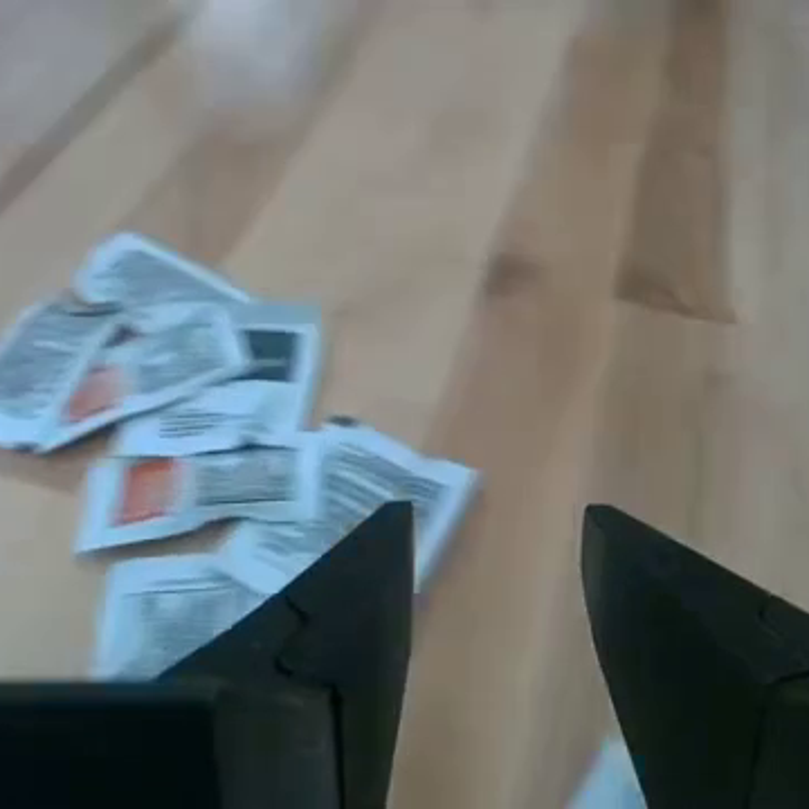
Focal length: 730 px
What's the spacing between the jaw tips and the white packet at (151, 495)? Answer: About 0.116m.
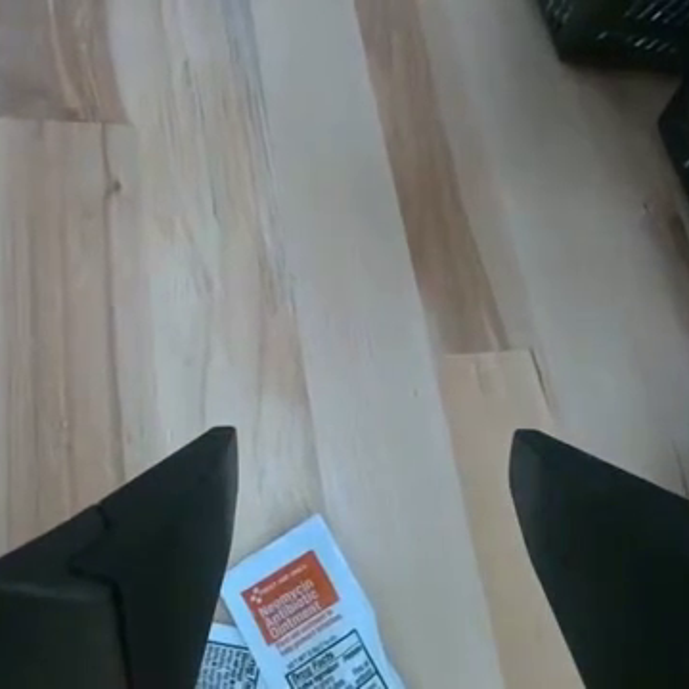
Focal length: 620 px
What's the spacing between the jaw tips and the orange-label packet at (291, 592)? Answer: About 0.072m.
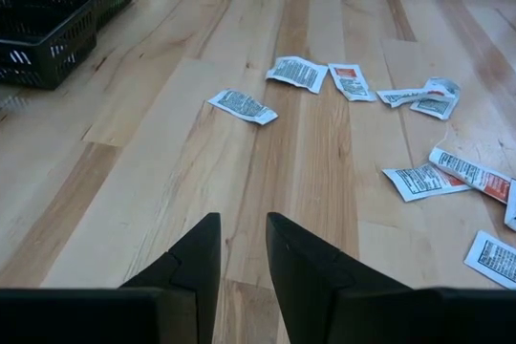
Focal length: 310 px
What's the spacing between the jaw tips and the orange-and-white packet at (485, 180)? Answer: About 0.220m.
